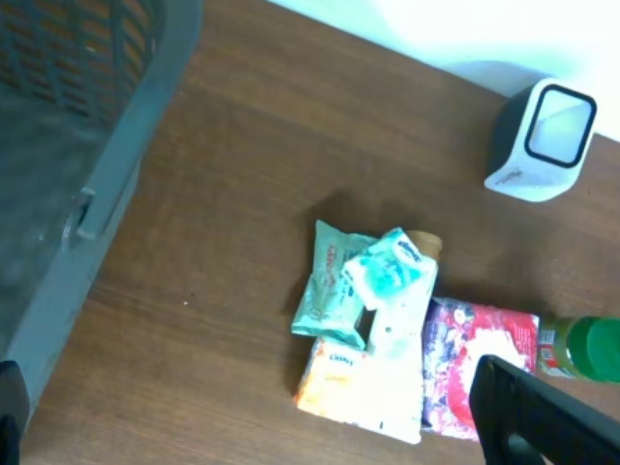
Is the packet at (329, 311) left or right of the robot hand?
Right, that's it.

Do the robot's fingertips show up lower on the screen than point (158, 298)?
Yes.

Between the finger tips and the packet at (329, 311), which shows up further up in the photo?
The packet at (329, 311) is further up in the photo.

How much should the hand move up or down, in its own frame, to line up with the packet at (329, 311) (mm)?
You'd move 210 millimeters down.

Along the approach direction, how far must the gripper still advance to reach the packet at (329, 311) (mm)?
Close to 303 millimeters.

